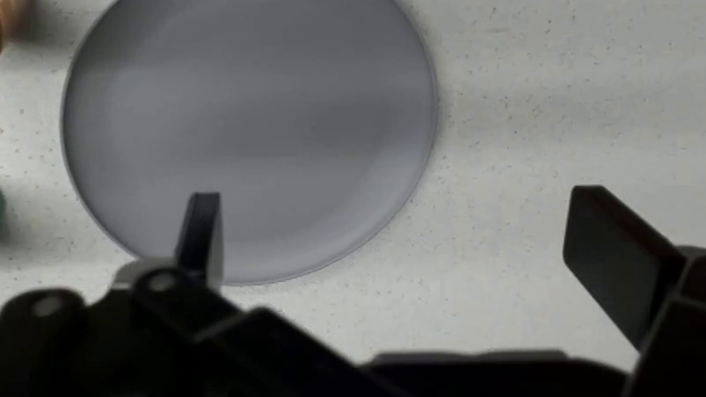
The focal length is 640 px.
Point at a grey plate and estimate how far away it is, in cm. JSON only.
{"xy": [251, 85], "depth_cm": 44.6}
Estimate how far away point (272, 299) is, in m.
0.540
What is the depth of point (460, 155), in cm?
50.5
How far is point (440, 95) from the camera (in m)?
0.478
